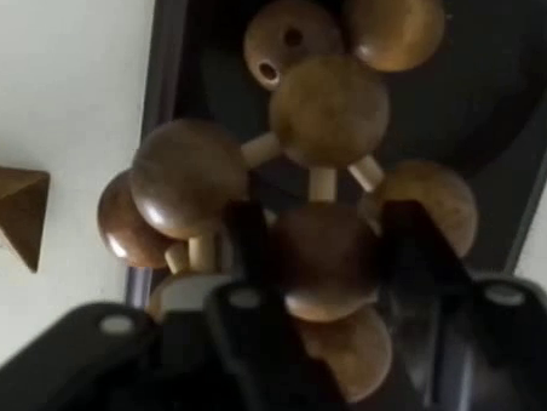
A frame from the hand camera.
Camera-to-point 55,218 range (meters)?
Roughly 0.250 meters

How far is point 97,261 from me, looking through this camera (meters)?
Roughly 0.260 meters

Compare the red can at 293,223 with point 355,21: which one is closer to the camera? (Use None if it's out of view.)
None

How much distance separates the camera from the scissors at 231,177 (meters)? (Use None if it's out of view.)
None

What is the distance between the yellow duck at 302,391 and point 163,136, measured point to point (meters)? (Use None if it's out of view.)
None

